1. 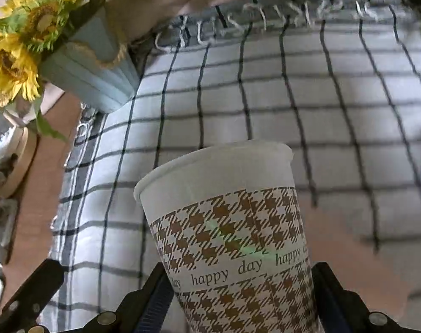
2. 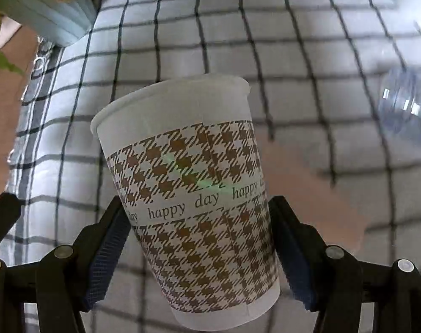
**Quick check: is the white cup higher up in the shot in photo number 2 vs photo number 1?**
yes

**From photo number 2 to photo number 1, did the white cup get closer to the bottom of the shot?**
yes

